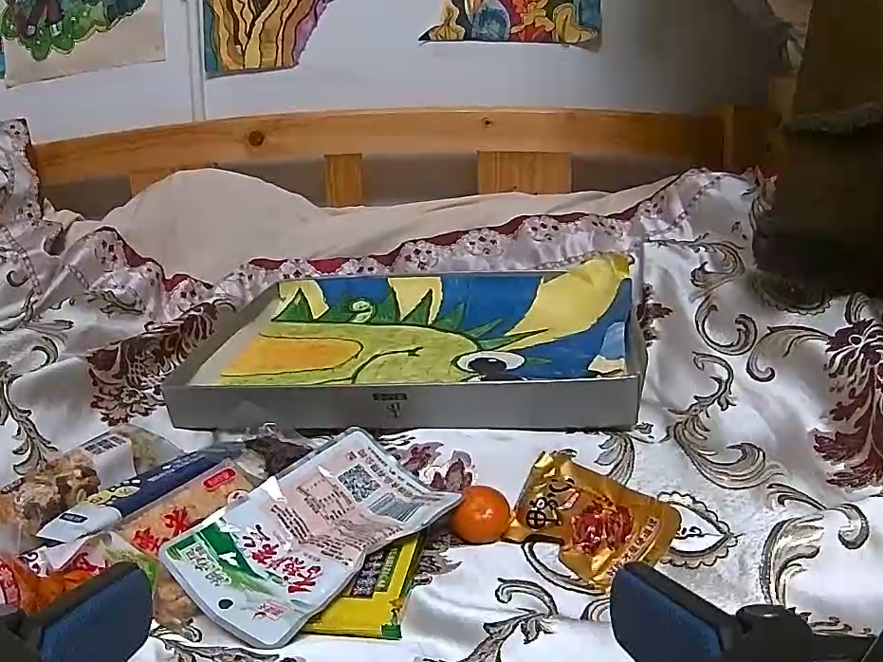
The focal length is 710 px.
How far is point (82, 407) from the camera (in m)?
0.52
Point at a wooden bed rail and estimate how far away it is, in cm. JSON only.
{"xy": [373, 133], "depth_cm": 79.4}
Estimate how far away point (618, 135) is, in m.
0.78
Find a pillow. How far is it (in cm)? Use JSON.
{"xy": [231, 210], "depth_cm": 78.1}
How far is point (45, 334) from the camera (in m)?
0.56
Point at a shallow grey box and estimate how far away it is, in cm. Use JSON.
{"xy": [400, 408], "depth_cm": 46.0}
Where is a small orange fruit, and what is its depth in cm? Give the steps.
Position in the image: (480, 513)
Edge pixels: (469, 542), (495, 490)
Size in the image = √((495 − 469)² + (542 − 490)²) = 58 px
True size ≈ 3.2 cm
Distance from the camera = focal length × true size ÷ size in the image = 710 × 3.2 ÷ 58 = 39.2 cm
